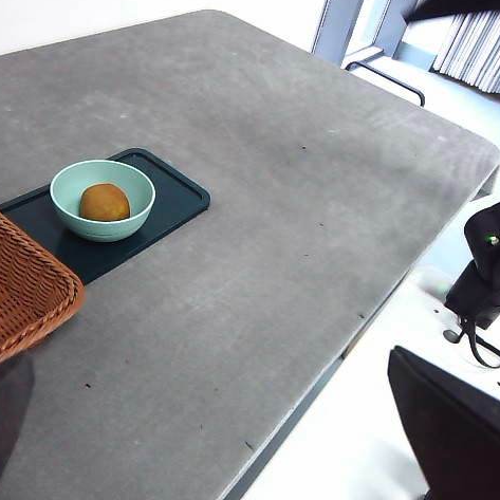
[INFO] width across the yellow-brown fruit (inches): 2.2
[INFO] range to the tabletop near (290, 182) (inches): 29.4
[INFO] estimated depth of the dark tray (inches): 26.3
